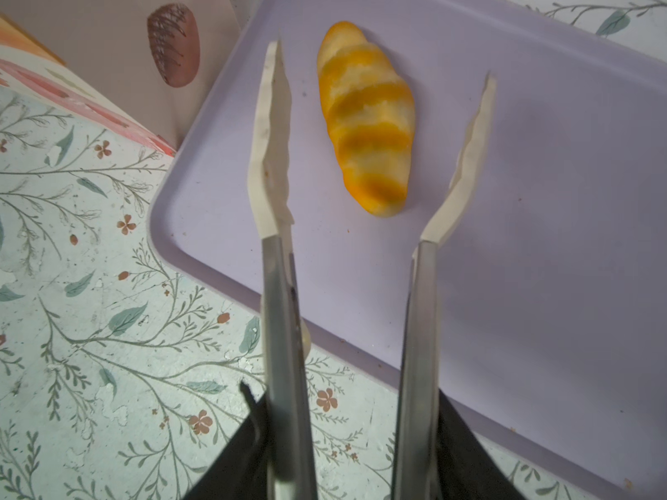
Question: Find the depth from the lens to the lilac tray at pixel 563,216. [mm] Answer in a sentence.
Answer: The lilac tray at pixel 563,216 appears at a camera distance of 184 millimetres.

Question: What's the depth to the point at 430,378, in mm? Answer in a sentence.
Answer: From where the picture was taken, the point at 430,378 is about 74 millimetres away.

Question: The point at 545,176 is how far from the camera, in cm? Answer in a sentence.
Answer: Measured from the camera, the point at 545,176 is 18.8 centimetres away.

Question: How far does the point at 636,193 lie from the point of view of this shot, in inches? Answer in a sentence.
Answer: Measured from the camera, the point at 636,193 is 7.1 inches away.

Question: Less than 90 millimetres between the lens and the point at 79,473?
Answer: no

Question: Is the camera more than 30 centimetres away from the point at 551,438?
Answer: no

